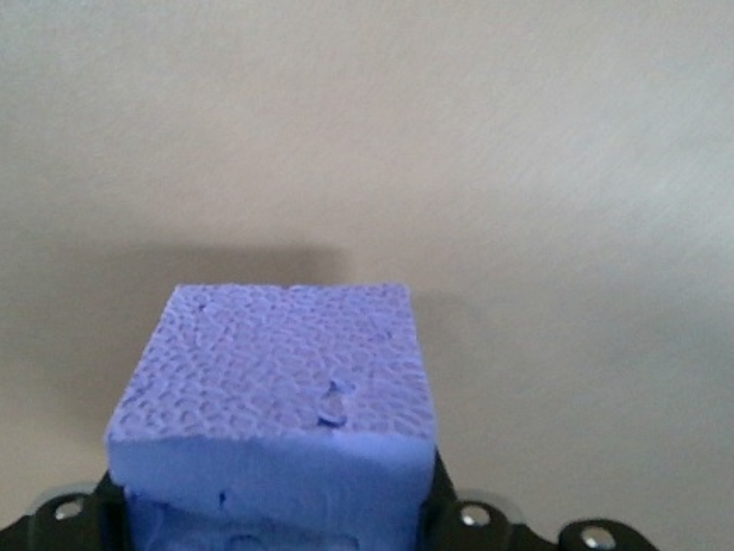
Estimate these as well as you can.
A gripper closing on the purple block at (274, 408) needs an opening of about 5.9 cm.
